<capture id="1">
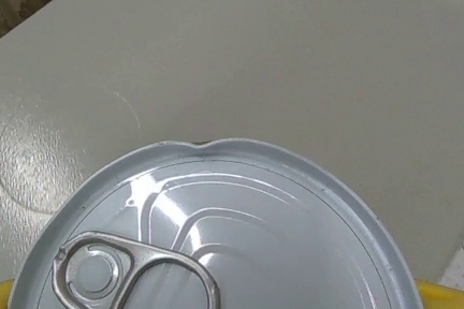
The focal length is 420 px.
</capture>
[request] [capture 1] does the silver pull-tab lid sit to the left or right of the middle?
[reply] left
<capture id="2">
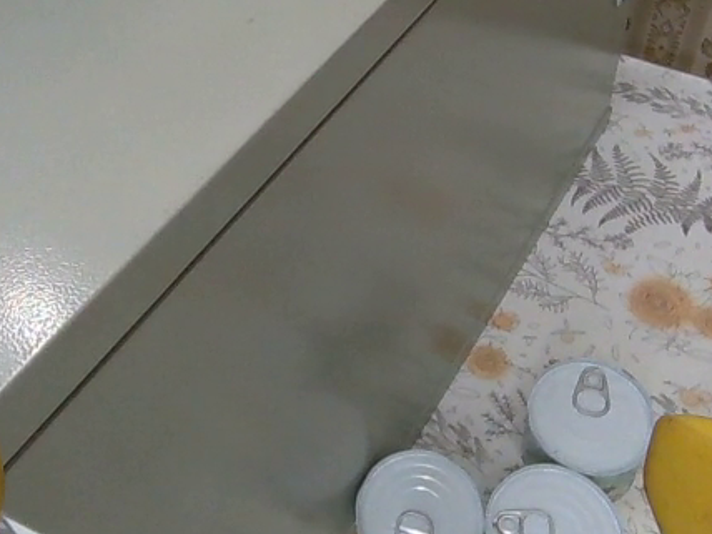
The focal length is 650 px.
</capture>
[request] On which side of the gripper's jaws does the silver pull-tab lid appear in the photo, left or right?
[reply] right
